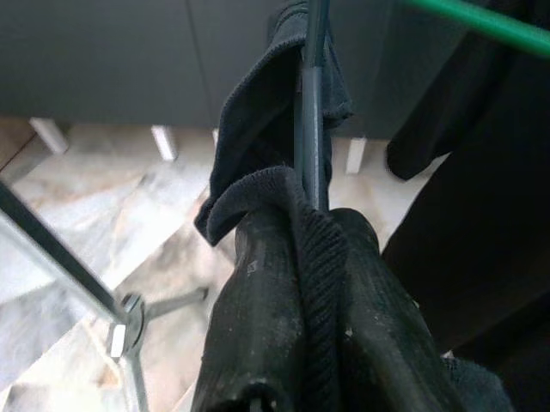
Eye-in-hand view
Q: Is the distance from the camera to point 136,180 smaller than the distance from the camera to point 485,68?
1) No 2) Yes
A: 1
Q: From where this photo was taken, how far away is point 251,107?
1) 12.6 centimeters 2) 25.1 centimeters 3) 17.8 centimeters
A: 1
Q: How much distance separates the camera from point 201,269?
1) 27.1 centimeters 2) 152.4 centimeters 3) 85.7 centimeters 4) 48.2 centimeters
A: 3
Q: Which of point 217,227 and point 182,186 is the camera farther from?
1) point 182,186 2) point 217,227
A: 1
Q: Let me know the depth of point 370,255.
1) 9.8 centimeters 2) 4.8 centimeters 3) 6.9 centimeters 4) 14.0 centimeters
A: 3
